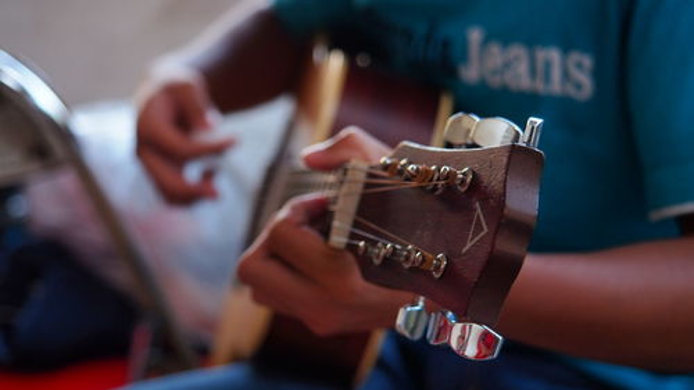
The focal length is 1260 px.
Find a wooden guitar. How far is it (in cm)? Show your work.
Position in the image: (404, 218)
Opposite edges: (274, 371), (479, 121)
Size in pixels = √((479 − 274)² + (371 − 121)²) = 323 px
Actual size ≈ 27.3 cm
Depth = focal length × actual size / size in pixels = 1260 × 27.3 / 323 = 106.5 cm
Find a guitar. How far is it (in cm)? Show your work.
Position in the image: (285, 179)
Opposite edges: (276, 371), (368, 65)
Size in pixels = √((368 − 276)² + (371 − 65)²) = 320 px
Actual size ≈ 39.5 cm
Depth = focal length × actual size / size in pixels = 1260 × 39.5 / 320 = 155.5 cm
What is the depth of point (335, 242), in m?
1.156
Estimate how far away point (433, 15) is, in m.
1.488
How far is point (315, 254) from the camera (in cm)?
117.6
